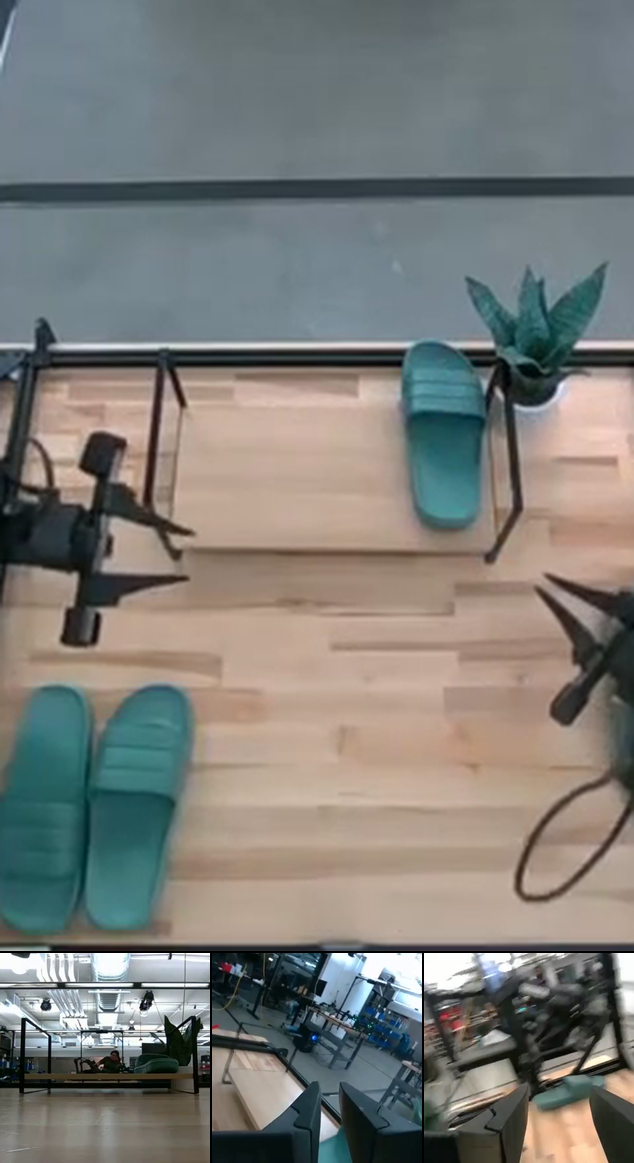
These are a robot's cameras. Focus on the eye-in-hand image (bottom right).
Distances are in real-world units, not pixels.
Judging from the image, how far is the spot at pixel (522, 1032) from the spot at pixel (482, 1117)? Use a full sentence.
The distance of the spot at pixel (522, 1032) from the spot at pixel (482, 1117) is about 47.9 centimetres.
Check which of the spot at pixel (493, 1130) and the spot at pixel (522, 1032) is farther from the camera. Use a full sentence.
Measured from the camera, the farther of the spot at pixel (493, 1130) and the spot at pixel (522, 1032) is the spot at pixel (522, 1032).
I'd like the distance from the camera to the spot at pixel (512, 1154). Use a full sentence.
Relative to the camera, the spot at pixel (512, 1154) sits at a depth of 7.2 centimetres.
